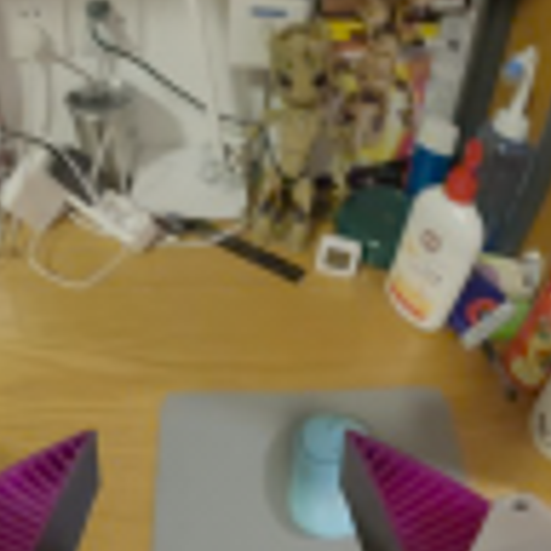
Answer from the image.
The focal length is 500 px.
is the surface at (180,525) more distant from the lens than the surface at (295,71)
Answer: nope
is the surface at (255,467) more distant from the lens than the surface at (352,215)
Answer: nope
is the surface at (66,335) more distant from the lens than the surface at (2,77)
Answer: nope
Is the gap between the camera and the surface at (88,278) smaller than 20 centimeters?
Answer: nope
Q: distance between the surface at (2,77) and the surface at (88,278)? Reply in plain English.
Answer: About 30.9 centimeters, straight-line.
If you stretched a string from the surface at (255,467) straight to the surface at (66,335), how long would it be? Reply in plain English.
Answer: Roughly 22.4 centimeters in a straight line.
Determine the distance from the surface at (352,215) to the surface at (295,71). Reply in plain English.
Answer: 18.0 centimeters or so.
